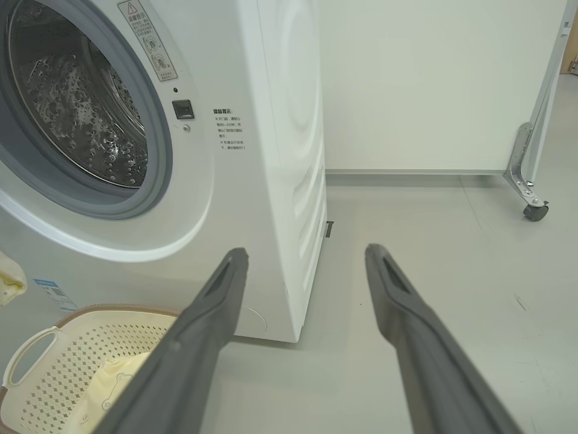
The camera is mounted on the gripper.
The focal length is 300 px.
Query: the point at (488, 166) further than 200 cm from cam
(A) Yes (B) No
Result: B
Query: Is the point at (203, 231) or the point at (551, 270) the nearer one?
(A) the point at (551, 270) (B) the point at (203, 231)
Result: B
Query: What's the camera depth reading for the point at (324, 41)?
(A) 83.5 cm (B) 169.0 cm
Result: A
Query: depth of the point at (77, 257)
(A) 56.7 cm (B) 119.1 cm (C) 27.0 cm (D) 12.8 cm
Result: A
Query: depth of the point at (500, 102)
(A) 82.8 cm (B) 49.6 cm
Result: A
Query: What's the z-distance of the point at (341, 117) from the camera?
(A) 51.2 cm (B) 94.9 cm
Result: B
